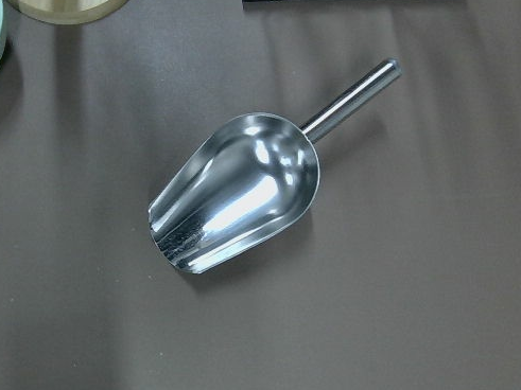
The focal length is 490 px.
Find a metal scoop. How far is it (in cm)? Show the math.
Position in the image: (249, 181)
Edges: (250, 114), (310, 203)
Span in the image = sqrt((310 - 250)**2 + (203 - 114)**2) = 107 px
Actual span ~ 8.7 cm
Distance = focal length * actual span / span in the image = 490 * 8.7 / 107 = 39.8 cm
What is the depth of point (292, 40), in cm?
45.5
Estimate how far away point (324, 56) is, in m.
0.453
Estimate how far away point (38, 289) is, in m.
0.409
